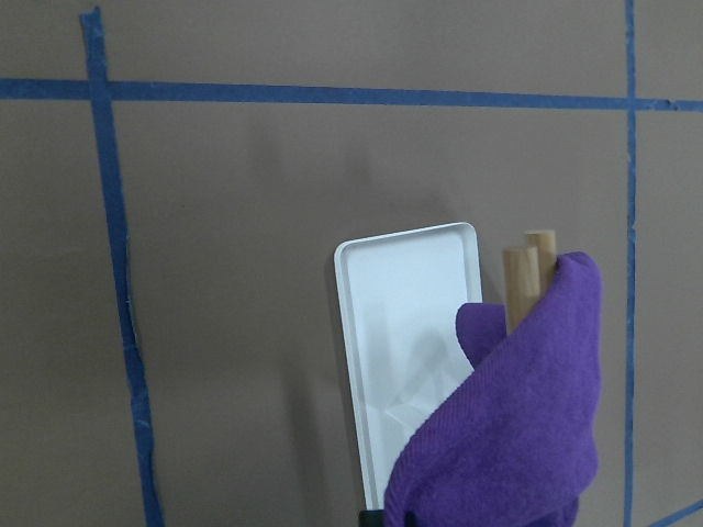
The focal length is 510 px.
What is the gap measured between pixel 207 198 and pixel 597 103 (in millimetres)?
316

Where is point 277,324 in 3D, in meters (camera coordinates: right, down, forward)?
(-0.046, 0.036, 0.314)

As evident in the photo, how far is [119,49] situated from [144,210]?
0.083 meters

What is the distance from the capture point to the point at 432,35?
0.340 m

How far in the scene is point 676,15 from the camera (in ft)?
1.441

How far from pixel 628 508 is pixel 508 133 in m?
0.367

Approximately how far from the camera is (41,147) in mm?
254

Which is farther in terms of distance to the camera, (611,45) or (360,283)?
(611,45)

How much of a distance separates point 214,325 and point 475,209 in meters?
0.198

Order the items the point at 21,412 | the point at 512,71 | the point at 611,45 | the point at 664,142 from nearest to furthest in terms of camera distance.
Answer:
the point at 21,412, the point at 512,71, the point at 611,45, the point at 664,142

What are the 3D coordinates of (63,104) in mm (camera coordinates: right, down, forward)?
(-145, -81, 256)

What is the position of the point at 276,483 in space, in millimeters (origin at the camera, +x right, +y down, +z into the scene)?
(-48, 137, 323)

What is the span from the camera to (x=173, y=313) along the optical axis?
0.288m

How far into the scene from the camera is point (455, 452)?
180mm

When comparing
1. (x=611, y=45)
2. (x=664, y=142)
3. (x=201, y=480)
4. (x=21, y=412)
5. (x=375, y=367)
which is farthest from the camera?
(x=664, y=142)

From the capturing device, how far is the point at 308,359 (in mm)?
324

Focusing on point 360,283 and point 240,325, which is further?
point 360,283

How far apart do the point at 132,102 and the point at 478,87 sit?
22.7 cm

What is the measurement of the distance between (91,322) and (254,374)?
95 millimetres

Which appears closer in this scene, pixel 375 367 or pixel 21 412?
pixel 21 412

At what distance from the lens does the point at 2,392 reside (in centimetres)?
25.7

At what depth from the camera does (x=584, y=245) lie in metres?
0.417

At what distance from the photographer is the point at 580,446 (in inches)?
8.13
